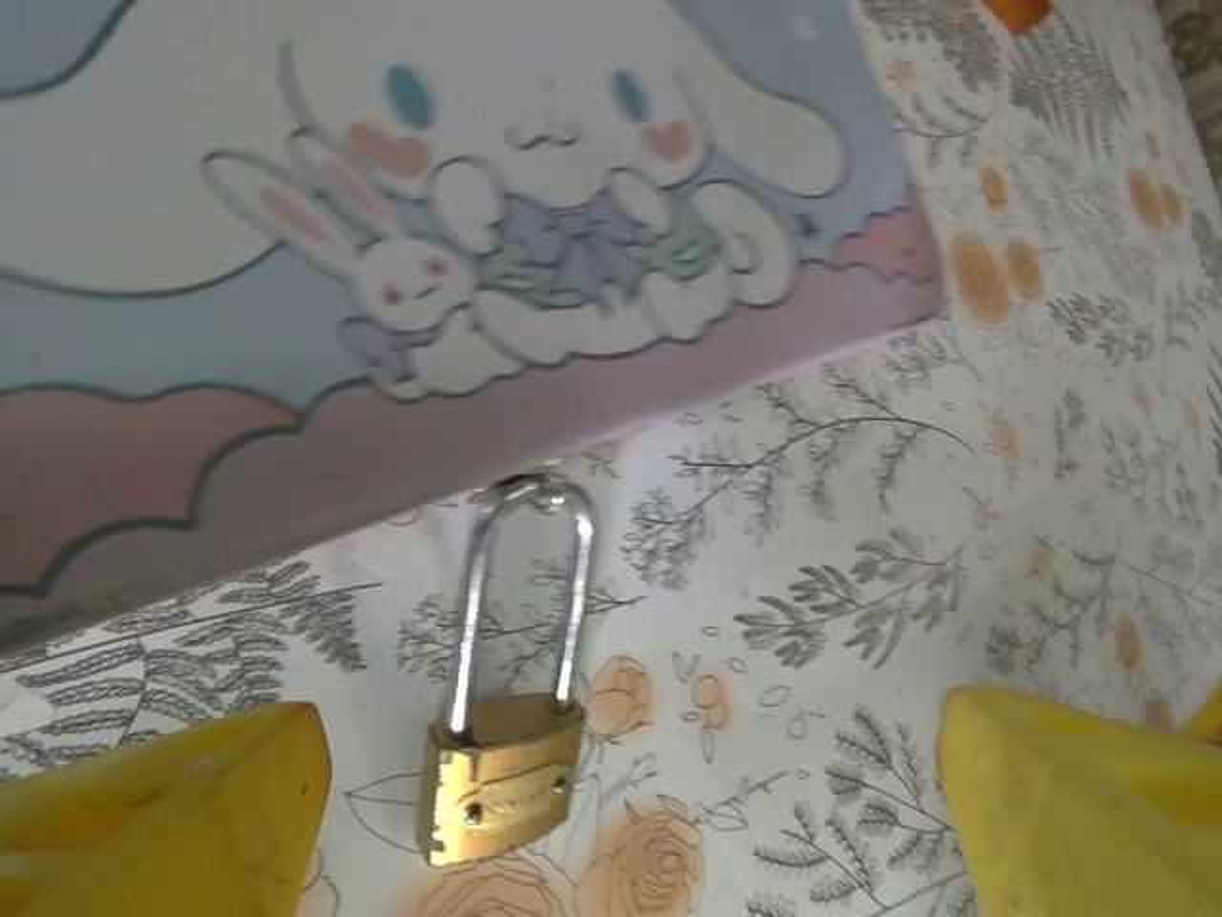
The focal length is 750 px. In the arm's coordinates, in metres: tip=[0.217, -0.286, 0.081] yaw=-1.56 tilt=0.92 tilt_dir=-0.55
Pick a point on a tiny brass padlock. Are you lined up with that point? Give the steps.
Tiny brass padlock: pixel (503, 774)
Where the gripper would land if lowered straight down: (477, 719)
Offset right in the picture ≈ 0.005 m
Offset up in the picture ≈ -0.009 m
Picture right, in the arm's axes = (cos(yaw), sin(yaw)) = (cos(-1.56), sin(-1.56)) = (0.011, -1.000)
Picture up, in the arm's axes = (-sin(yaw), cos(yaw)) = (1.000, 0.011)
Move = offset right * picture right + offset up * picture up = 0.005 * (0.011, -1.000) + (-0.009) * (1.000, 0.011) = (-0.009, -0.005) m
Goal = tip + move = (0.217, -0.286) + (-0.009, -0.005) = (0.208, -0.291) m
Distance to move = sqrt((-0.009)^2 + (-0.005)^2) = 0.010 m
Lined up (within 0.02 m)? 0.010 < 0.02, so yes
